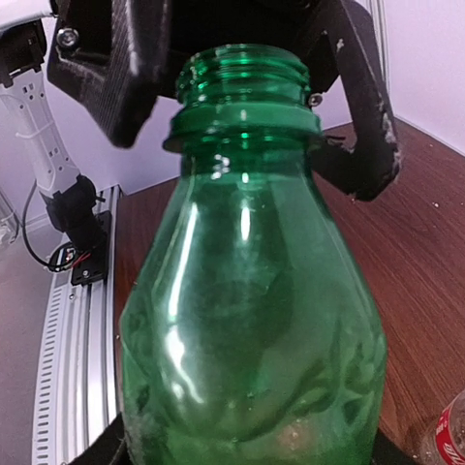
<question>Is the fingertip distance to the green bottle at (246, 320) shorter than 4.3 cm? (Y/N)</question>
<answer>N.</answer>
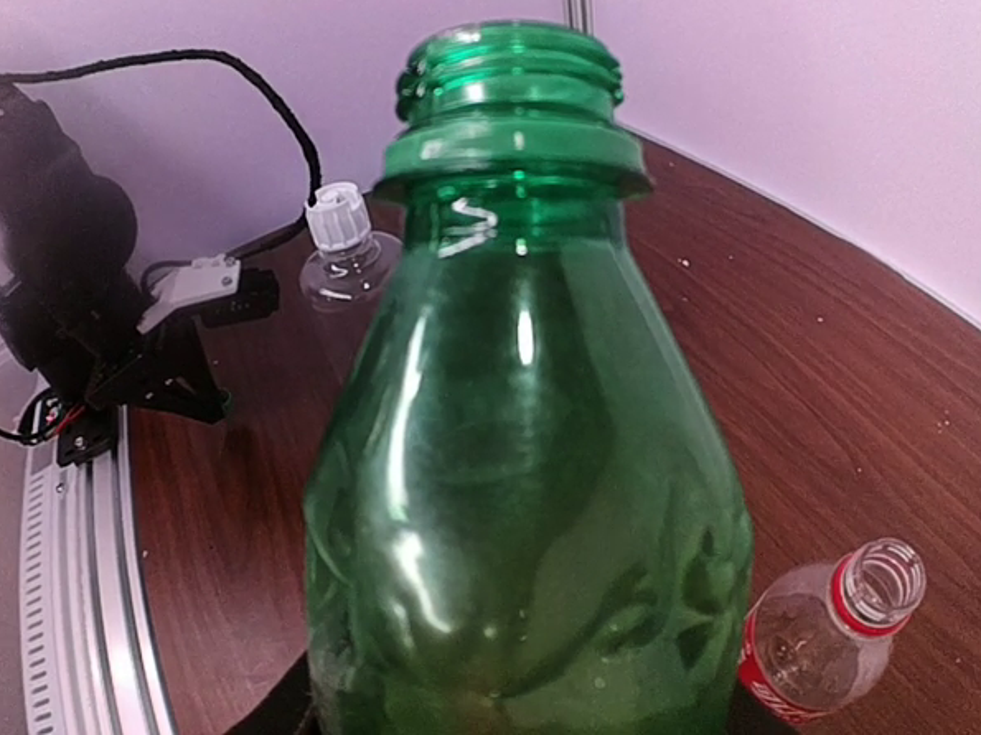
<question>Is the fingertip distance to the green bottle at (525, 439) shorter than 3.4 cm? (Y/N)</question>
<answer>N.</answer>
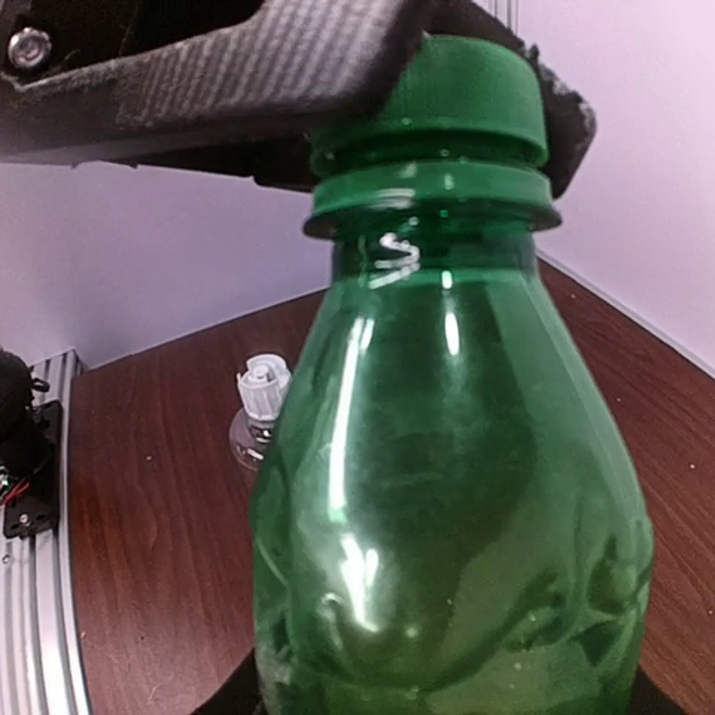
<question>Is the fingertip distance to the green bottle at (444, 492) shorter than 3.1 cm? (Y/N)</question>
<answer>N.</answer>
